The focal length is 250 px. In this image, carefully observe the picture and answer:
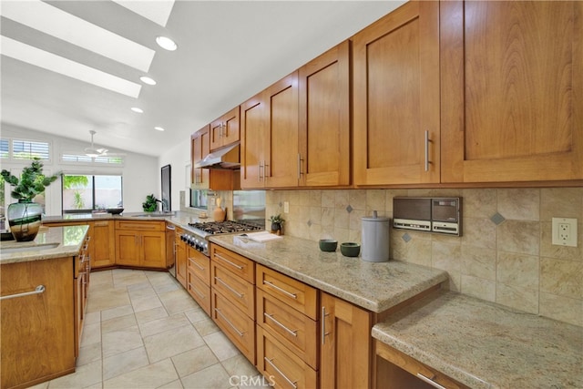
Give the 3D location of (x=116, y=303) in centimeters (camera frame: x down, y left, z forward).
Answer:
(130, 208, 292)

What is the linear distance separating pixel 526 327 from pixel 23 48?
4720 millimetres

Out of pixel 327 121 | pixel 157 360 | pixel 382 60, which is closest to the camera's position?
pixel 382 60

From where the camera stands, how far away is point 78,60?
268cm

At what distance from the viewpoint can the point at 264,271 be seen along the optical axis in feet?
5.26

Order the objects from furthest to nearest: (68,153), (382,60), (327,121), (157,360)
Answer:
1. (68,153)
2. (157,360)
3. (327,121)
4. (382,60)

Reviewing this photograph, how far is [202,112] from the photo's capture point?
3.47m

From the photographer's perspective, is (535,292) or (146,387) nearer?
(535,292)

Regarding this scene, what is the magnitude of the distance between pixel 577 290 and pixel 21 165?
9.56 metres

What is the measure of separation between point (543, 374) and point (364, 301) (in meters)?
0.52

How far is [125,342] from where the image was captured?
2.17 meters

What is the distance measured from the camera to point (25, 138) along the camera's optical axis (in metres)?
6.27

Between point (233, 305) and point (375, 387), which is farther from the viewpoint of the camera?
point (233, 305)

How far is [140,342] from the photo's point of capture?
217 centimetres

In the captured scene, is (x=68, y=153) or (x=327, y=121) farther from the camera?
(x=68, y=153)

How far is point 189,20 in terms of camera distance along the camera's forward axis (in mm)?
1682

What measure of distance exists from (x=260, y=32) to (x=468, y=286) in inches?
78.1

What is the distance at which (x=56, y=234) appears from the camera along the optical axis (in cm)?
239

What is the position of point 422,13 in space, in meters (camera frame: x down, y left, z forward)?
(-0.79, -0.57, 1.07)

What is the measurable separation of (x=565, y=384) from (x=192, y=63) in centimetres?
282

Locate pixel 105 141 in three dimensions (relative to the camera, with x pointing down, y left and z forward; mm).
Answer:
(-1466, 5168, 6820)

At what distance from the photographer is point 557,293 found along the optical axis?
3.30ft

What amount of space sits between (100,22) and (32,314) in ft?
7.27
